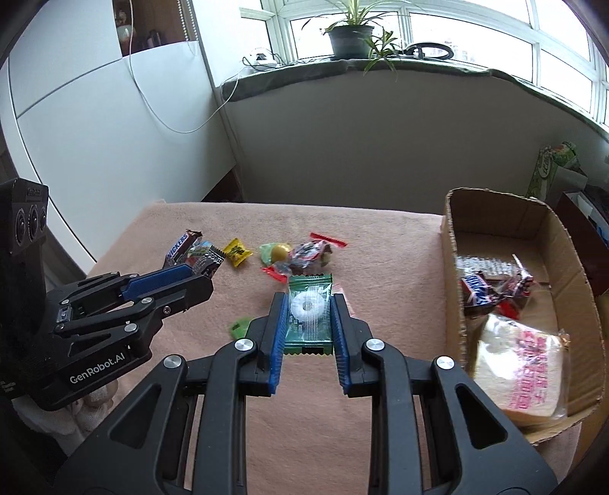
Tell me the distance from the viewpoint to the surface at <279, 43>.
101.3 centimetres
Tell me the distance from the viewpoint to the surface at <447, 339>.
17.1 centimetres
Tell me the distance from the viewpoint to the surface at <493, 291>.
14.9 centimetres
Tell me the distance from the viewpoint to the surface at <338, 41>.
50.2 centimetres
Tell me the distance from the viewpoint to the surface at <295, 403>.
16.2 centimetres
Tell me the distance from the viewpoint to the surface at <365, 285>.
23.8 centimetres
